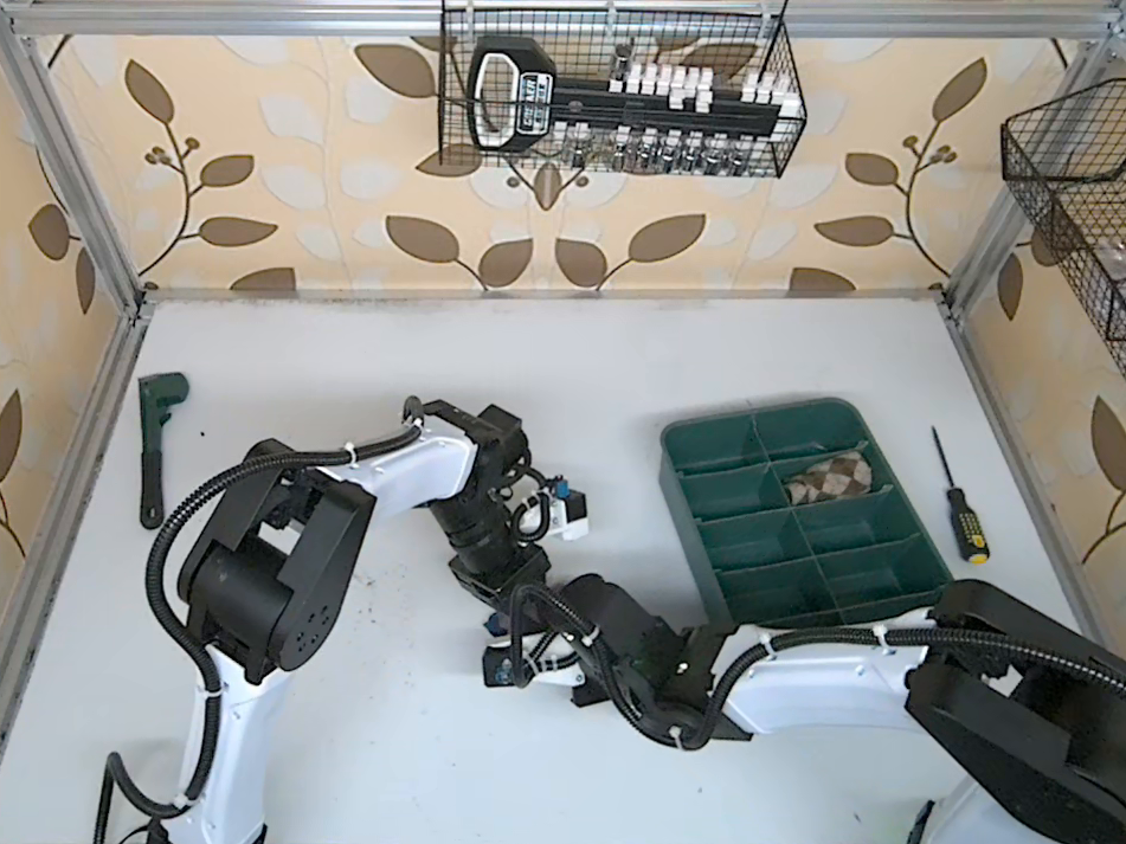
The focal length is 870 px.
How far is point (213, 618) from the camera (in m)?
0.566
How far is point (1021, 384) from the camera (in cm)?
115.7
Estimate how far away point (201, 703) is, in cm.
59.6
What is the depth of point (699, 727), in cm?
64.7
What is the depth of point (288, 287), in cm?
125.4
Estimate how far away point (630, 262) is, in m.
1.224
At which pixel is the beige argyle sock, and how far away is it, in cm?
(844, 474), 96.0 cm
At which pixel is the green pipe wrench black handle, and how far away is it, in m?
(156, 390), 1.107 m
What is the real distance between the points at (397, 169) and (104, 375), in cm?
50.1
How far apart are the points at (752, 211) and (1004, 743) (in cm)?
81.7
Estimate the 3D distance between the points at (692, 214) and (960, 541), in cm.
51.8
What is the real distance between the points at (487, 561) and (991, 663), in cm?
43.7
